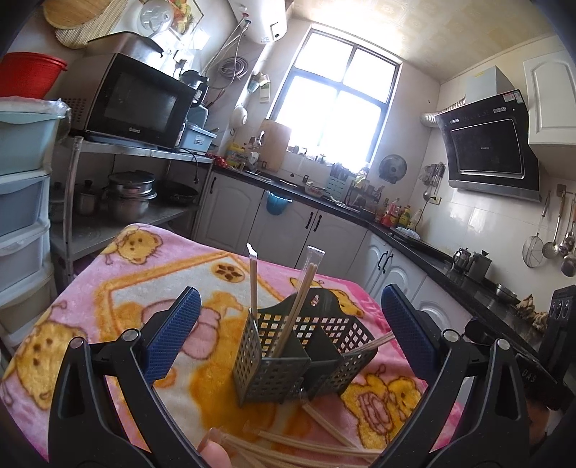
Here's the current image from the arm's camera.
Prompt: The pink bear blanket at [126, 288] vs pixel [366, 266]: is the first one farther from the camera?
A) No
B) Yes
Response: A)

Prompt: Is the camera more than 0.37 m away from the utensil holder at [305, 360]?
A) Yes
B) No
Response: B)

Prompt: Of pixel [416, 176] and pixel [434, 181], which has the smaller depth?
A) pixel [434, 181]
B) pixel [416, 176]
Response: A)

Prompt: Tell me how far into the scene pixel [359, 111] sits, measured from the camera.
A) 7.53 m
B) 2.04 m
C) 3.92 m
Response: B)

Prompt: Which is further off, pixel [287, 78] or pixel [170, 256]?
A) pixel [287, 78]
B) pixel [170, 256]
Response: A)

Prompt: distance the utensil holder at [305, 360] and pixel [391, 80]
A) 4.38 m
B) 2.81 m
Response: B)

